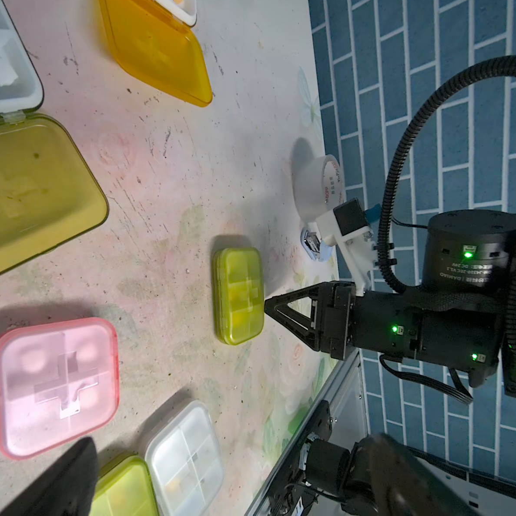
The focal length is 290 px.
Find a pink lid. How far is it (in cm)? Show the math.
Position in the image: (53, 362)
Opposite edges: (49, 324), (61, 443)
Size in pixels = √((61 − 49)² + (443 − 324)²) = 120 px
Real size ≈ 6.9 cm
Distance = focal length × real size / size in pixels = 290 × 6.9 / 120 = 16.7 cm
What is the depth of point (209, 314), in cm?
30.8
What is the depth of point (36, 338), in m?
0.172
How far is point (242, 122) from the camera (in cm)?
34.6
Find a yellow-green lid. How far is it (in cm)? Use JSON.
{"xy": [239, 273], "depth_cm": 31.6}
